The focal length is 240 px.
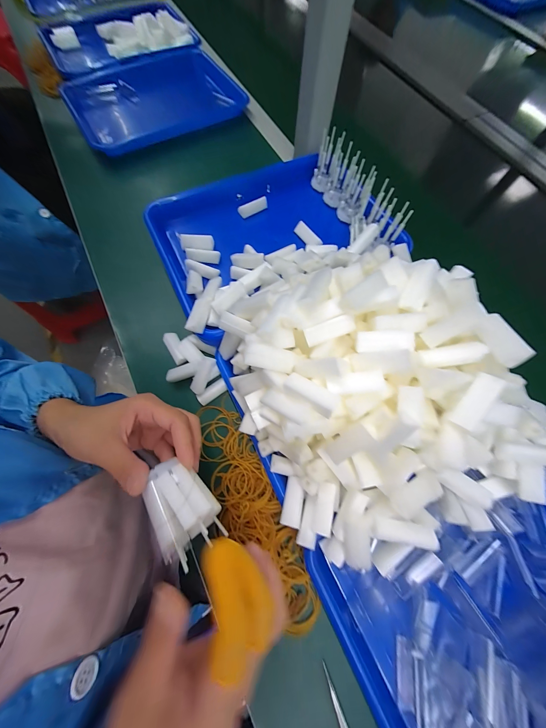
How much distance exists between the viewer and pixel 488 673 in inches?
8.88

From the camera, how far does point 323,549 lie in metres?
0.238

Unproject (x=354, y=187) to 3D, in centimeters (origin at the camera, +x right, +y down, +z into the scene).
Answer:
(12.0, -26.1, 35.8)

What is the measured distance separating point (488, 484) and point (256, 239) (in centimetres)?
46.3

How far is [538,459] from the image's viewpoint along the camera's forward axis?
20.9 cm

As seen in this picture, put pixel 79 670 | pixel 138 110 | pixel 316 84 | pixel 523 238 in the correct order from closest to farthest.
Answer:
1. pixel 79 670
2. pixel 316 84
3. pixel 138 110
4. pixel 523 238

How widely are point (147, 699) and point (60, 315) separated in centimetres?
135.9

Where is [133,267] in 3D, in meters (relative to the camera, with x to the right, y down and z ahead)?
(-0.520, -0.362, 0.906)

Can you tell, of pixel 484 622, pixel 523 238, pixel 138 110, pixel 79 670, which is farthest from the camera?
pixel 523 238

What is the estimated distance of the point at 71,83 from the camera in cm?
52.3

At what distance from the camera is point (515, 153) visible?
2.425 feet

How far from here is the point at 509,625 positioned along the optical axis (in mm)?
244

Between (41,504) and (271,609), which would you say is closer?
(271,609)

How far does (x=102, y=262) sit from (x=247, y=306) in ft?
2.862

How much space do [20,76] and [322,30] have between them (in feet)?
6.887

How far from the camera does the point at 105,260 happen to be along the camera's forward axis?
850mm

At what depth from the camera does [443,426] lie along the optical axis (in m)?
0.203

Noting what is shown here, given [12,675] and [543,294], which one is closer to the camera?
[12,675]

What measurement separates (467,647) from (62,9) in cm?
165.6

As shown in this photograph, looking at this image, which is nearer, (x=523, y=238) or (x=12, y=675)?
(x=12, y=675)

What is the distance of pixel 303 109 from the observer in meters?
0.400

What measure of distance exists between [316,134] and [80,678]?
0.731 m

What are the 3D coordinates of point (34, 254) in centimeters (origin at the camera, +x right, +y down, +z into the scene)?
(-69.8, -32.1, 70.9)
